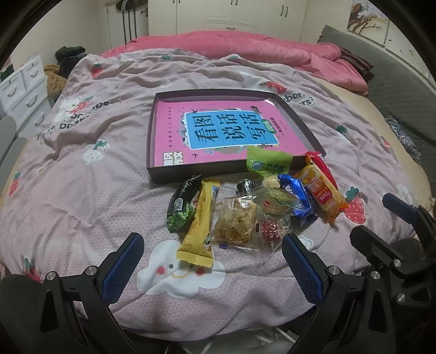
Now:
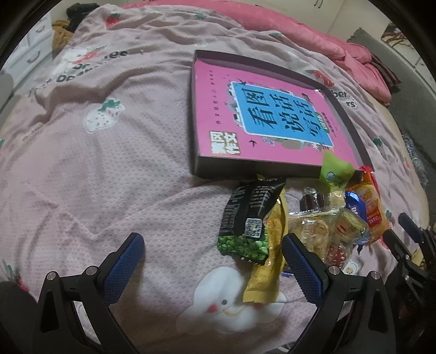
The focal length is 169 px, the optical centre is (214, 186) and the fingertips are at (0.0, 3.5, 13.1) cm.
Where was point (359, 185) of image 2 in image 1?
[303, 168]
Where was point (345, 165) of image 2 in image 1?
[276, 153]
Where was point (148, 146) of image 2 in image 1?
[123, 168]
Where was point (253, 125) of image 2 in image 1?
[197, 143]
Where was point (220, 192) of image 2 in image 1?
[169, 191]
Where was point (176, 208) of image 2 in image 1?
[139, 203]
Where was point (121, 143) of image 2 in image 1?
[106, 168]
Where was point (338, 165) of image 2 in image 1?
[267, 155]
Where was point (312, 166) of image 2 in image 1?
[237, 161]
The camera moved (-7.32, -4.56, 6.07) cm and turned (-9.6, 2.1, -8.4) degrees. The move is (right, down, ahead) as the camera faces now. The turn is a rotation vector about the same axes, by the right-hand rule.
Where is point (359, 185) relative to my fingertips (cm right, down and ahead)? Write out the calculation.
In image 1: (303, 168)
Lens distortion: too large to triangulate
Estimated depth: about 17.9 cm
Right of the camera: about 21.3 cm
Down from the camera: about -0.2 cm
From the fingertips = (right, down, depth) - fingertips = (21.3, -0.2, 17.9) - (0.0, 3.5, 13.1) = (21.3, -3.7, 4.8) cm
Would the fingertips close on that exact spot? no
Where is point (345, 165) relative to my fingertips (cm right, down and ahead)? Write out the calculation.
In image 1: (276, 153)
Lens distortion: too large to triangulate
Estimated depth: about 15.9 cm
Right of the camera: about 16.0 cm
Down from the camera: about -2.6 cm
From the fingertips = (right, down, depth) - fingertips = (16.0, -2.6, 15.9) - (0.0, 3.5, 13.1) = (16.0, -6.1, 2.8) cm
Would the fingertips close on that exact spot? no
